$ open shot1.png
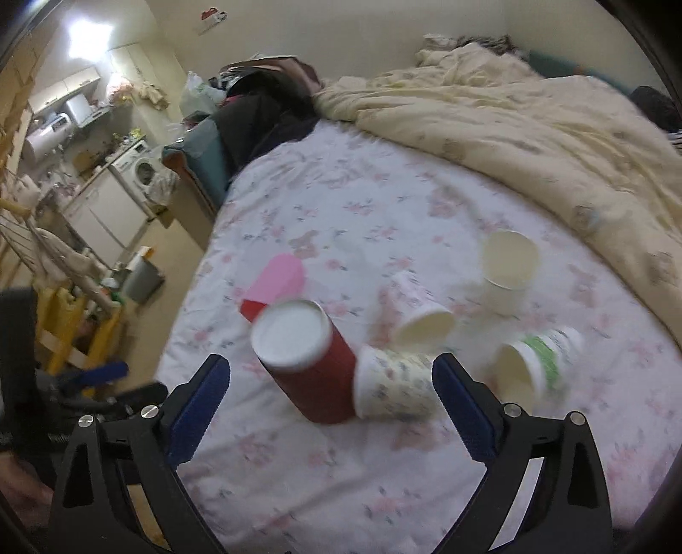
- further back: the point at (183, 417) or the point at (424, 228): The point at (424, 228)
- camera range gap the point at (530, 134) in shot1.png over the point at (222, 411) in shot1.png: 6 cm
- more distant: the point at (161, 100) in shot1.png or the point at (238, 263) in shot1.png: The point at (161, 100) in shot1.png
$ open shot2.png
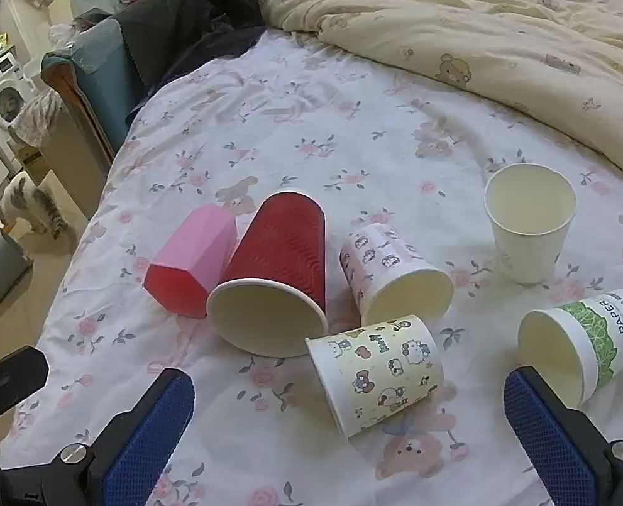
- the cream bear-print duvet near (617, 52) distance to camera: 40 cm
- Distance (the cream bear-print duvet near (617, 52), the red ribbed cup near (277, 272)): 60 cm
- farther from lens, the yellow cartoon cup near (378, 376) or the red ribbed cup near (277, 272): The red ribbed cup
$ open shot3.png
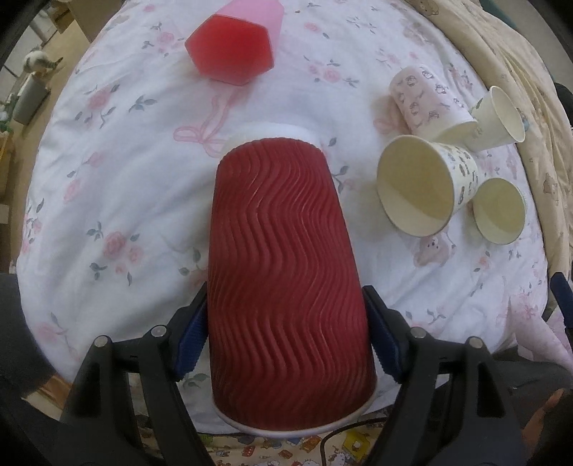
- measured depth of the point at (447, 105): 12 cm
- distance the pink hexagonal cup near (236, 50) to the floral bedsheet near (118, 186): 12 cm
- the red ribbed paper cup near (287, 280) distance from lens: 7 cm
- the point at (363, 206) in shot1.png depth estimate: 45 cm
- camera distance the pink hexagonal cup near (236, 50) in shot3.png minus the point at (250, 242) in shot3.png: 3 cm
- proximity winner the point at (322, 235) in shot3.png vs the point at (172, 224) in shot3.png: The point at (322, 235) in shot3.png
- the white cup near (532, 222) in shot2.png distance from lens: 27 cm
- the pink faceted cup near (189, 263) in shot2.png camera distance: 30 cm
